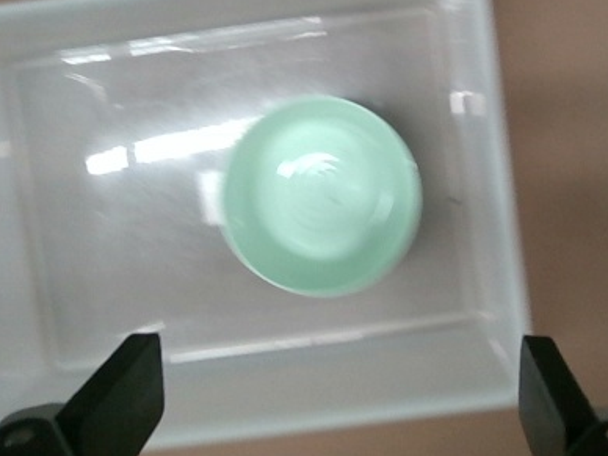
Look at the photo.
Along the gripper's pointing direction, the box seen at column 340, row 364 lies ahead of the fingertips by 0.212 m.
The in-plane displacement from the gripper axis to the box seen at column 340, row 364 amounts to 0.015 m left and 0.097 m down.
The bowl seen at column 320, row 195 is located 0.246 m from the end effector's fingertips.
